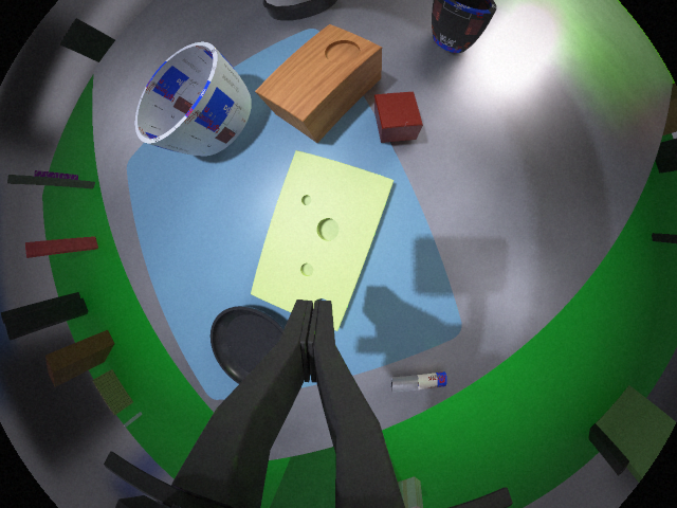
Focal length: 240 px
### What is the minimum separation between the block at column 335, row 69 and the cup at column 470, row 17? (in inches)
2.9 inches.

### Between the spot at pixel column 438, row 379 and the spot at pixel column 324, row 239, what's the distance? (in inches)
6.2 inches.

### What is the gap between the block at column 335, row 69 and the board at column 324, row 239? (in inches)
0.5 inches.

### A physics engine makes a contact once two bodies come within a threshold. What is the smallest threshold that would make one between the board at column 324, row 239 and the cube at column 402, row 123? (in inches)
1.1 inches.

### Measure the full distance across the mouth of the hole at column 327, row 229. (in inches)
0.7 inches.

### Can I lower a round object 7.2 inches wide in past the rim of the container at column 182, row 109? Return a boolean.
False

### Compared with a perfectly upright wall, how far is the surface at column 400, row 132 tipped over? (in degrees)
0 deg.

